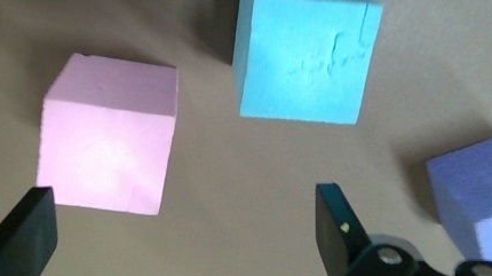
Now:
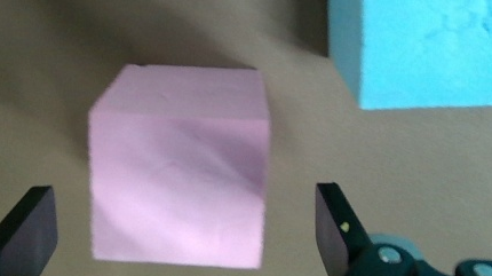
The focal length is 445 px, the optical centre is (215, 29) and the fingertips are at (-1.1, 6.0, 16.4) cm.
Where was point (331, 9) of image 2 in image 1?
[237, 33]
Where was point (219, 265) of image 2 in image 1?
[128, 211]
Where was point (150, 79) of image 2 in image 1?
[92, 70]
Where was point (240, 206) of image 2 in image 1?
[149, 172]
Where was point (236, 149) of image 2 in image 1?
[149, 134]
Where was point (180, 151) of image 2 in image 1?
[108, 132]
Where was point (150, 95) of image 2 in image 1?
[91, 86]
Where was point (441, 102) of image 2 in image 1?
[293, 116]
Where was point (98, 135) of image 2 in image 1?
[49, 115]
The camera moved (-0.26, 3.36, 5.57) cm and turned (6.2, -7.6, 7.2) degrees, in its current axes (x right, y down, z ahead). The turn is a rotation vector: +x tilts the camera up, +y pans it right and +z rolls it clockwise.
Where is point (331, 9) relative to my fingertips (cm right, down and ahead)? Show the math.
Same point in image 1: (237, 33)
Lens distortion: small
Corrected for the turn = (237, 33) rotated by (-6.2, 7.6, -7.2) degrees = (301, 75)
Disparity in y = 75 − 9 = 66 px
Pixels from centre = 75 − 29 = 46 px
Depth = (focal length × move down − pixels from centre × move ahead) / disparity = (445 × 3.36 − 46 × 5.57) / 66 = (1495.2 − 256.22) / 66 = 1238.98 / 66 = 18.8 cm
Right of the camera = (x − centre x) × depth / focal length = (331 − 215) × 18.8 / 445 = 4.9 cm
Down from the camera = (y − centre y) × depth / focal length = (9 − 29) × 18.8 / 445 = -0.8 cm
From the fingertips = (right, down, depth) − fingertips = (4.9, -0.8, 18.8) − (-1.1, 6.0, 16.4) = (6.0, -6.8, 2.4) cm
Between the fingers? no
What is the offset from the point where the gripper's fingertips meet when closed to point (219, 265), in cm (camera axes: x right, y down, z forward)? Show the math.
Same point in image 1: (128, 211)
Lens distortion: small
Corrected for the turn = (128, 211) rotated by (-6.2, 7.6, -7.2) degrees = (212, 273)
Disparity in y = 273 − 265 = 8 px, too small to triangulate
Estimated depth ≈ 16.1 cm
Right of the camera = (x − centre x) × depth / focal length = (219 − 215) × 16.1 / 445 = 0.1 cm
Down from the camera = (y − centre y) × depth / focal length = (265 − 29) × 16.1 / 445 = 8.5 cm
From the fingertips = (right, down, depth) − fingertips = (0.1, 8.5, 16.1) − (-1.1, 6.0, 16.4) = (1.2, 2.5, -0.3) cm
Between the fingers? no
